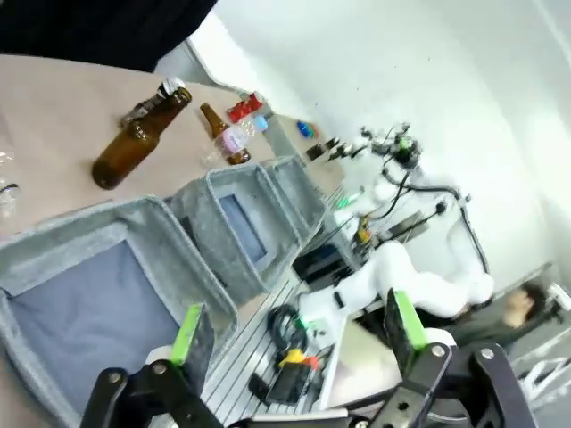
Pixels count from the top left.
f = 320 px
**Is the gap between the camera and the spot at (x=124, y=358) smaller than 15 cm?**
nope

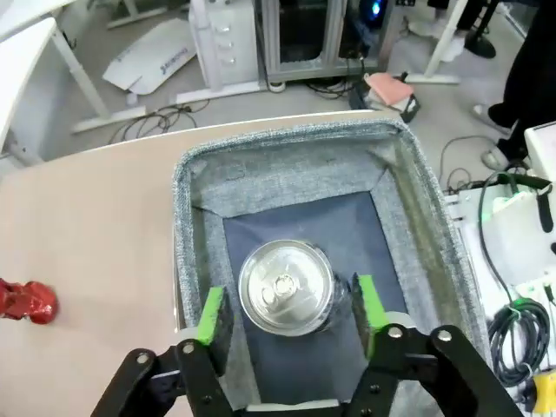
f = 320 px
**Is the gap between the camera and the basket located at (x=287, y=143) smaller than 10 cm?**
nope

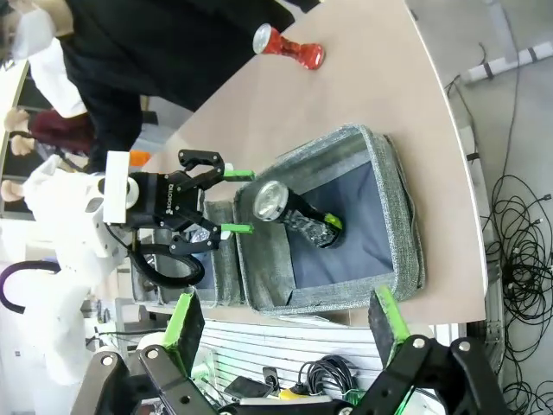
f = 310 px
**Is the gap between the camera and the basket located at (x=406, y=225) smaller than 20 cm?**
nope

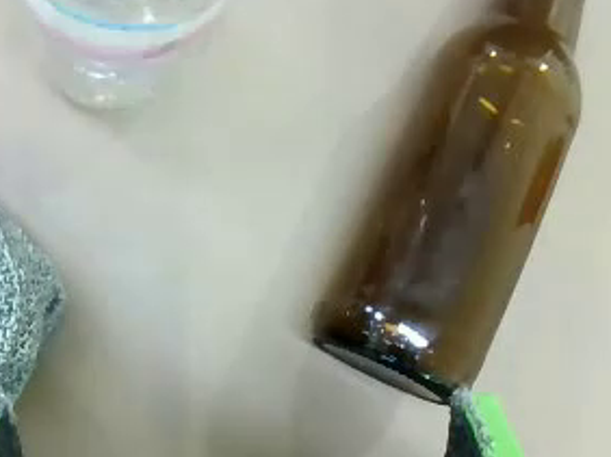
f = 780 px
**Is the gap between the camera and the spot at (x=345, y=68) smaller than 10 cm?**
nope

